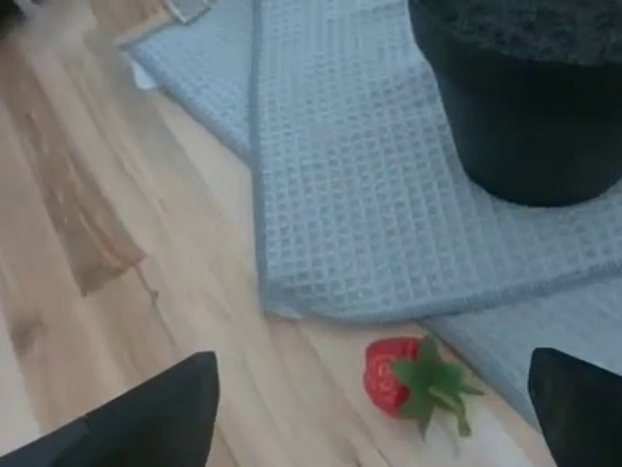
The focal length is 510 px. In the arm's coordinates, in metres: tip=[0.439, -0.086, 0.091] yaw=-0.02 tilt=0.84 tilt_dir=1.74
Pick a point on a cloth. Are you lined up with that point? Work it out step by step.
Cloth: at (450, 202)
Going straight down, the gripper lands at: (407, 442)
Offset right in the image: about 0.028 m
Offset up in the image: about 0.108 m
Image right, in the arm's axes = (cos(yaw), sin(yaw)) = (cos(-0.02), sin(-0.02)) = (1.000, -0.020)
Image up, in the arm's axes = (-sin(yaw), cos(yaw)) = (0.020, 1.000)
Move = offset right * image right + offset up * image up = 0.028 * (1.000, -0.020) + 0.108 * (0.020, 1.000) = (0.030, 0.107) m
Target = tip + move = (0.439, -0.086) + (0.030, 0.107) = (0.469, 0.021) m
Length of the move = sqrt(0.030^2 + 0.107^2) = 0.111 m
Lined up (within 0.02 m)? 0.111 >= 0.02, so no
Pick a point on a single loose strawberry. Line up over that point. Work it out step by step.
Single loose strawberry: at (408, 377)
Going straight down, the gripper lands at: (407, 442)
Offset right in the image: about 0.004 m
Offset up in the image: about 0.018 m
Image right, in the arm's axes = (cos(yaw), sin(yaw)) = (cos(-0.02), sin(-0.02)) = (1.000, -0.020)
Image up, in the arm's axes = (-sin(yaw), cos(yaw)) = (0.020, 1.000)
Move = offset right * image right + offset up * image up = 0.004 * (1.000, -0.020) + 0.018 * (0.020, 1.000) = (0.004, 0.018) m
Target = tip + move = (0.439, -0.086) + (0.004, 0.018) = (0.443, -0.068) m
Length of the move = sqrt(0.004^2 + 0.018^2) = 0.018 m
Lined up before the move (within 0.02 m)? 0.018 < 0.02, so yes
